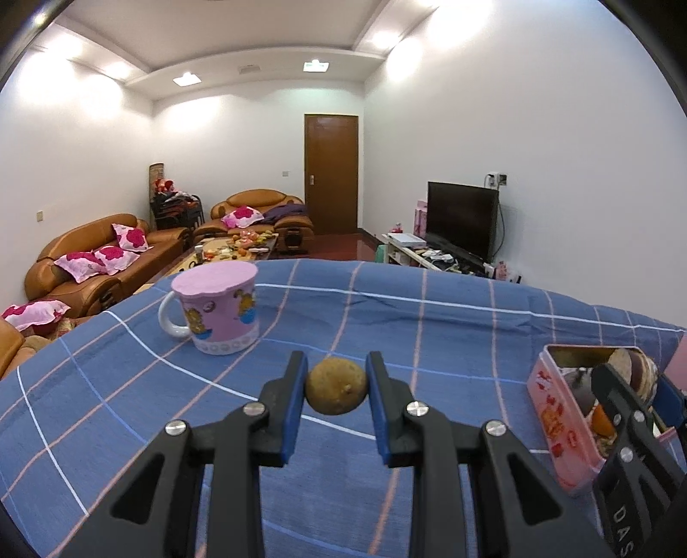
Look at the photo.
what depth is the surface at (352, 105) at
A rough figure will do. It's about 3.6 m away.
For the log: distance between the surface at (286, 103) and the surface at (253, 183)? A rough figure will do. They're about 1.5 m apart.
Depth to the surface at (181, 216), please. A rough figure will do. 3.2 m from the camera.
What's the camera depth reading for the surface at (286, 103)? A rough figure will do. Its depth is about 3.4 m.
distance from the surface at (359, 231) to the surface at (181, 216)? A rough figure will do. Around 3.0 m, point to point.
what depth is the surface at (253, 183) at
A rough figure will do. Depth: 3.8 m.
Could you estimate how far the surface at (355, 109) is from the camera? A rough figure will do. Approximately 3.7 m.
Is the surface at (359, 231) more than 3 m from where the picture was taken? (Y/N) Y
